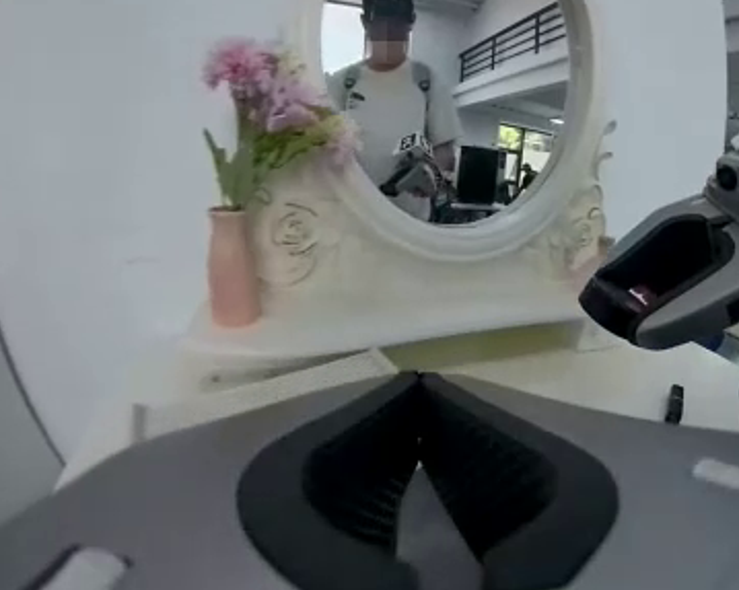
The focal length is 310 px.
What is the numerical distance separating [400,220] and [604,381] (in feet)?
1.31

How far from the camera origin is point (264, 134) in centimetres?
26.3

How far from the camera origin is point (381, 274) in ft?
1.50

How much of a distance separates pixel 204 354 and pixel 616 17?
845mm

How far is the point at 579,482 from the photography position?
1.82 inches

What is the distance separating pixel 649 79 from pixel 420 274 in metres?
0.64

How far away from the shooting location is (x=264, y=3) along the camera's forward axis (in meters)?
0.28

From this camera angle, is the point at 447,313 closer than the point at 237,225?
No

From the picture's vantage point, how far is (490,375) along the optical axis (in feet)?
1.42

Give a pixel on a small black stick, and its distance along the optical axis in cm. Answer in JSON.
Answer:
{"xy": [674, 406], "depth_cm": 30.3}

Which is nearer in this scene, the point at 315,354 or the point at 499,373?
the point at 315,354

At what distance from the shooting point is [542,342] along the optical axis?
1.663 ft

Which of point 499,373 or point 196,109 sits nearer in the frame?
point 196,109

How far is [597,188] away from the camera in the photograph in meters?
0.46

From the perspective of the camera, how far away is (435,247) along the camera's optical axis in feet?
1.46

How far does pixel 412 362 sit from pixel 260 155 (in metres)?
0.34

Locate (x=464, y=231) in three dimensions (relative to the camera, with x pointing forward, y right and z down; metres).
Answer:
(0.456, 0.146, -0.096)

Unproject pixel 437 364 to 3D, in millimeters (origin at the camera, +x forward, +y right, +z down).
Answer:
(458, 98, 106)
